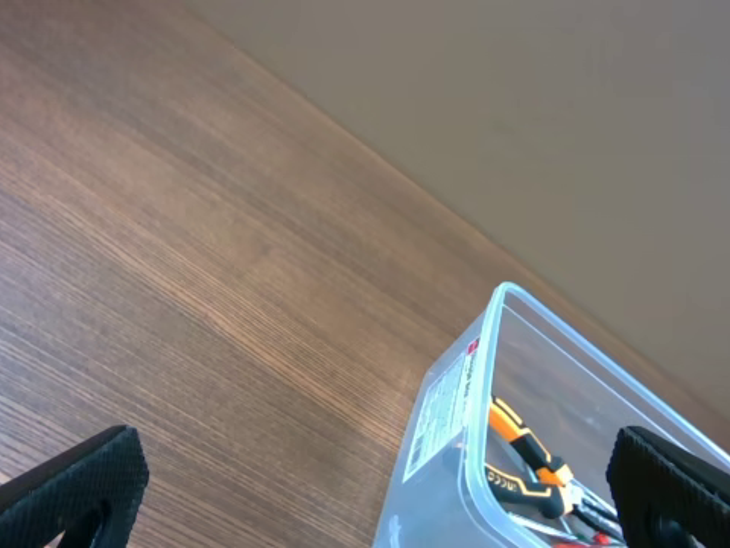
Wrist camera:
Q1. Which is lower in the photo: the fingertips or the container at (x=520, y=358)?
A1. The fingertips.

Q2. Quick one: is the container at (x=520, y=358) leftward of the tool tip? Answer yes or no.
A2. no

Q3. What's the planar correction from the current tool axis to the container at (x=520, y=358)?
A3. 97 millimetres right, 131 millimetres down.

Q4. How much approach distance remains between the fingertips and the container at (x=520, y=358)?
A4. About 214 millimetres.

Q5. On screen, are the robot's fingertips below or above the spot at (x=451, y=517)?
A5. Above.

